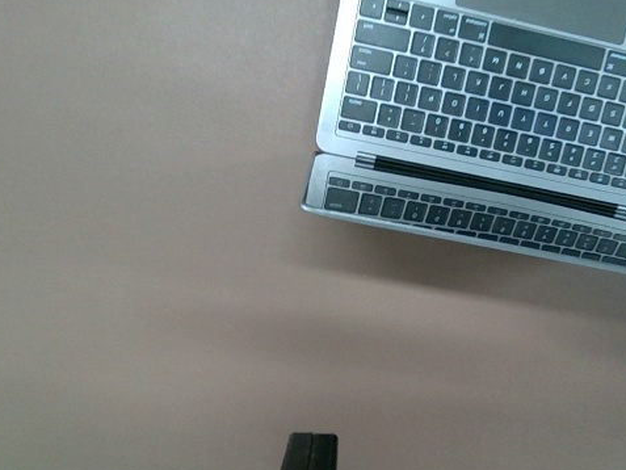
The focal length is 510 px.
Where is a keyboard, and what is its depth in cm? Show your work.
Position in the image: (440, 79)
Edge pixels: (501, 162), (530, 30)
Span in pixels = sqrt((530 - 501)**2 + (162 - 30)**2) = 135 px
True span ~ 10.0 cm
Depth = focal length * true span / span in pixels = 510 * 10.0 / 135 = 37.8 cm
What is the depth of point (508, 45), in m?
0.383
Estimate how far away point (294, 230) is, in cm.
41.0
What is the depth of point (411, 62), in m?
0.381
